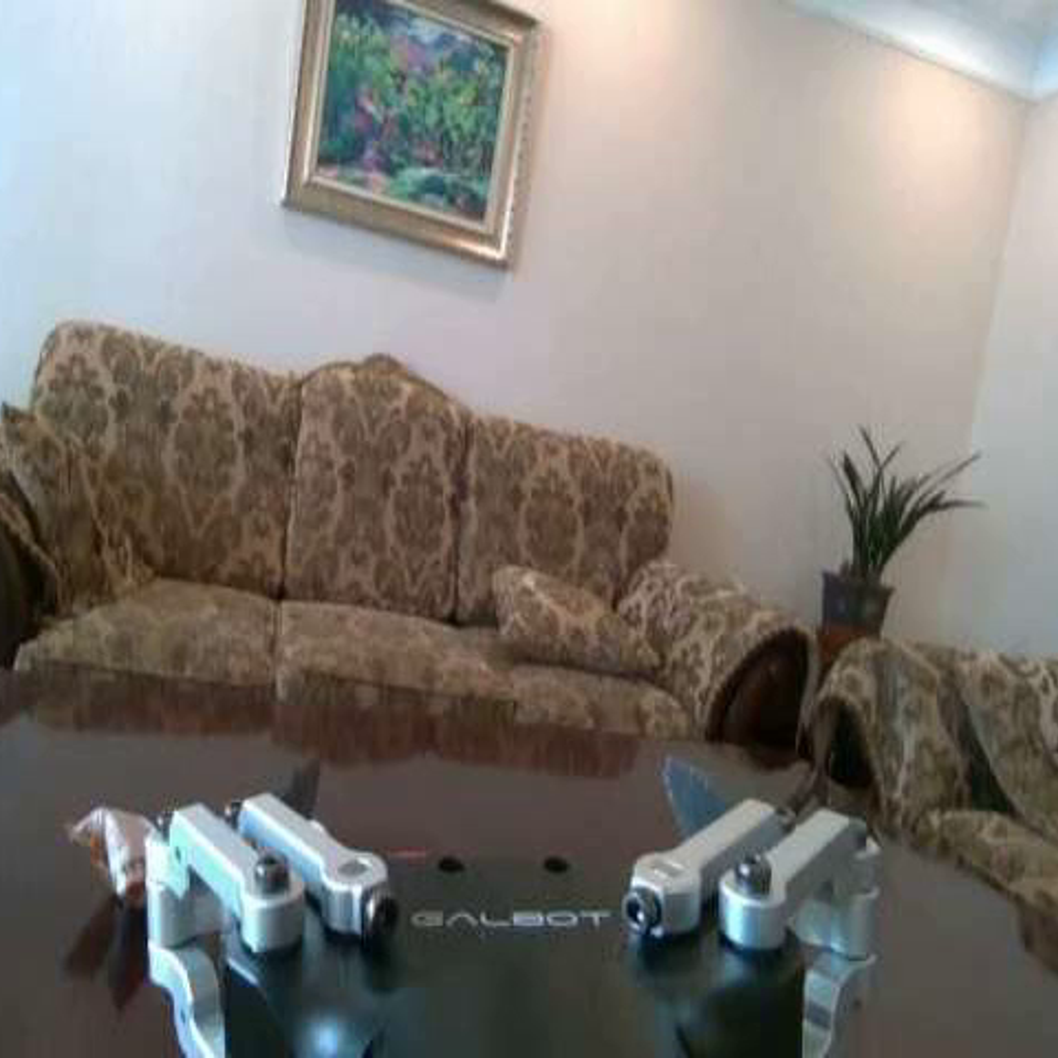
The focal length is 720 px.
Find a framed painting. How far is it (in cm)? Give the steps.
Location: (408, 124)
Edges: (294, 113), (529, 138)
Size in pixels = √((529 - 294)² + (138 - 113)²) = 236 px
True size ≈ 78.8 cm
Depth = focal length · true size / size in pixels = 720 · 78.8 / 236 = 240.4 cm
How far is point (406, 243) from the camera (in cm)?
245.1
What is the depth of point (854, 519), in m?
2.75
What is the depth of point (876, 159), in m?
2.83
